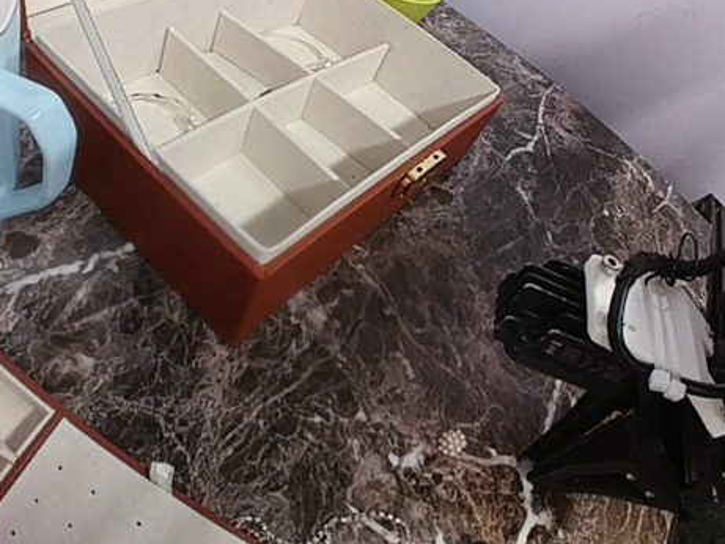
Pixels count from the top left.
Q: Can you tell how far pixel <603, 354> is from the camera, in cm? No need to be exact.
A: 16 cm
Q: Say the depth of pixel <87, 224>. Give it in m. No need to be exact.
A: 0.23 m
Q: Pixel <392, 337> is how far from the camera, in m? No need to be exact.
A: 0.27 m
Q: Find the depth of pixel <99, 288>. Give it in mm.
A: 220 mm
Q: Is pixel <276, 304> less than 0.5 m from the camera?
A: yes
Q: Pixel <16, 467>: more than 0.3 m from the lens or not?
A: no
